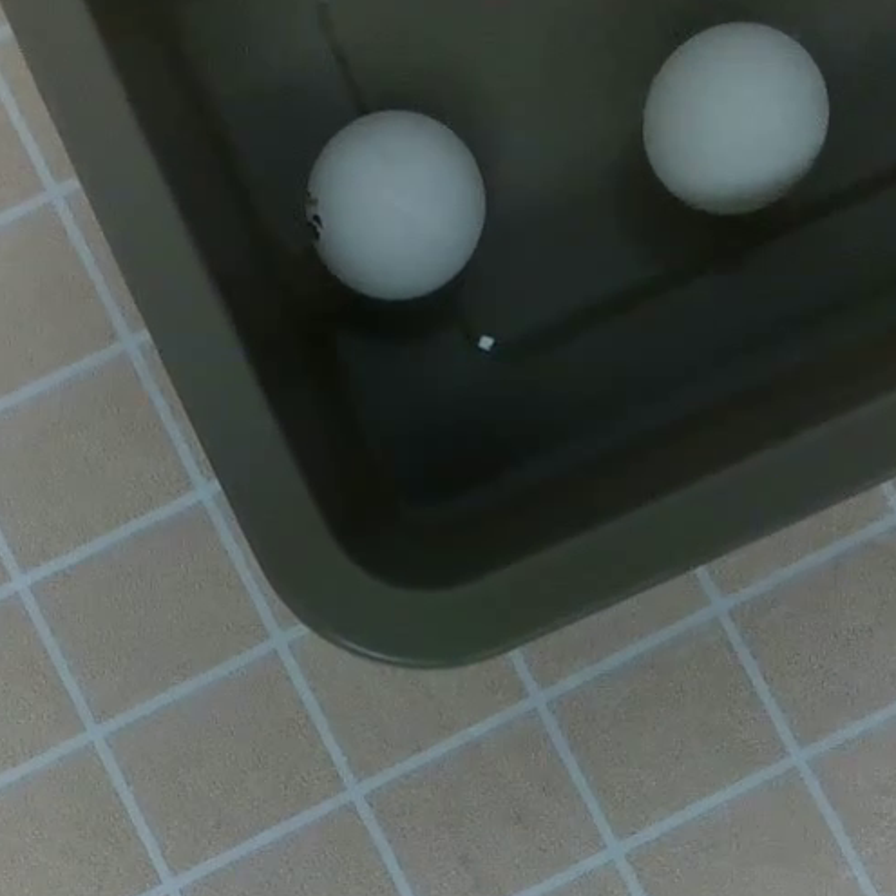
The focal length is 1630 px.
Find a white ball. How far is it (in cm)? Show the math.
Position in the image: (739, 109)
Opposite edges: (672, 55), (797, 180)
Size in pixels = √((797 - 672)² + (180 - 55)²) = 177 px
True size ≈ 3.9 cm
Distance from the camera = focal length × true size / size in pixels = 1630 × 3.9 / 177 = 35.9 cm
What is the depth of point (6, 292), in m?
0.39
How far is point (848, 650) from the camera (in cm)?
38.2
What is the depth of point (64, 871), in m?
0.38
